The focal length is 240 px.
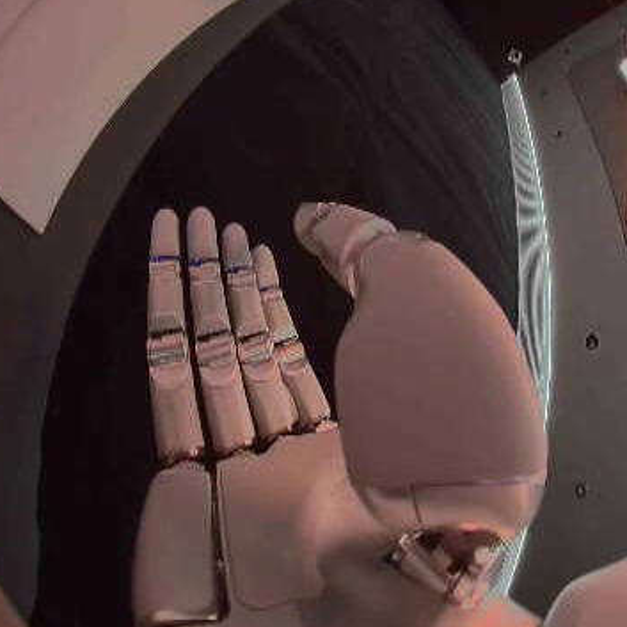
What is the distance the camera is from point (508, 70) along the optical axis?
1476 millimetres

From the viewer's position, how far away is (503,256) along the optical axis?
4.088 ft

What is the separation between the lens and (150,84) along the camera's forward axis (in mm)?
150

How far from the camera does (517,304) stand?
1.364m

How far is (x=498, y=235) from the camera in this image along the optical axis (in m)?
1.213

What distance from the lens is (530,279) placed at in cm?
135.5

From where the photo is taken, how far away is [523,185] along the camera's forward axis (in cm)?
145.9
